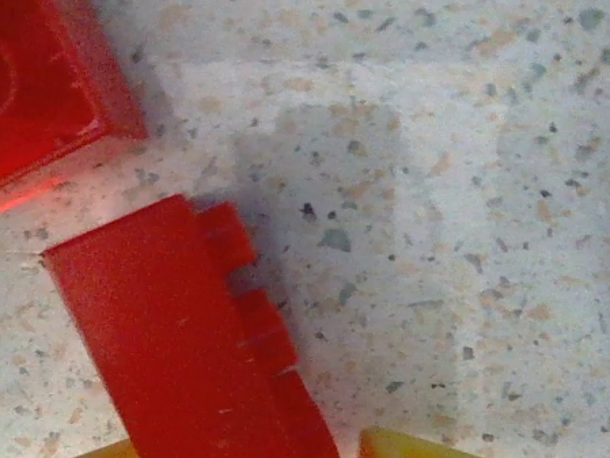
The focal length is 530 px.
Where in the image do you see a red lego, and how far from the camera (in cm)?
[182, 360], 6.9 cm

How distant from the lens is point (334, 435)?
0.101m

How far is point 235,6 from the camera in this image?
92 mm

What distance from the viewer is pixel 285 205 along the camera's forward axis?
0.096 meters

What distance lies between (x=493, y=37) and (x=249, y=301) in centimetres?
6.0

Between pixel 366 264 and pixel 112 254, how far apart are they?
0.153 feet

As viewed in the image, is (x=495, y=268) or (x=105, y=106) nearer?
(x=105, y=106)

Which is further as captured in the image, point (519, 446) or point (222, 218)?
point (519, 446)

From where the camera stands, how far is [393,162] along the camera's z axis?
0.095 m

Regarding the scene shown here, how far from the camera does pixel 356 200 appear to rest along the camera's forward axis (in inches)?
3.76

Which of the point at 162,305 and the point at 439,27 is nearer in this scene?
the point at 162,305

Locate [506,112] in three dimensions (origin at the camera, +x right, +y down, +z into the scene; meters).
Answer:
(0.034, -0.020, 0.094)

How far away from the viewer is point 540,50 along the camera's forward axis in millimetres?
93

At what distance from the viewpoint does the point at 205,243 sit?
0.232ft

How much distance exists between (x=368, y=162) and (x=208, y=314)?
4.2cm

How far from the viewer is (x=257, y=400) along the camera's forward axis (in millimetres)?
71

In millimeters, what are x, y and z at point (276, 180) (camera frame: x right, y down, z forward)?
(-5, -9, 95)

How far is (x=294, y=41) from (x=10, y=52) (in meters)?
0.045
